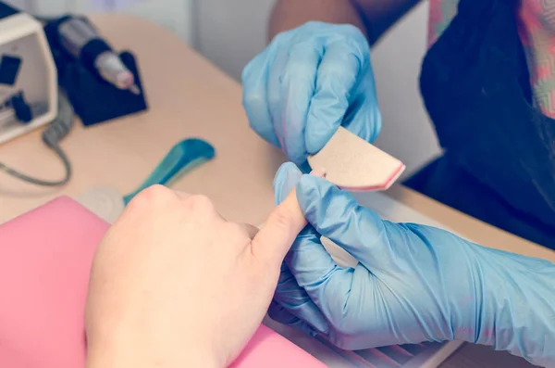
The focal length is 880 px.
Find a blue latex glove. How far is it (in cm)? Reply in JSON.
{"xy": [311, 89], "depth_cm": 63.0}
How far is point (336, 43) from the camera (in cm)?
66.2
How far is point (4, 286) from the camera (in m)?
0.53
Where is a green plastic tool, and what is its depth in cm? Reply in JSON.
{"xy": [177, 163], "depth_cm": 68.4}
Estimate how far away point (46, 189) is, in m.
0.67
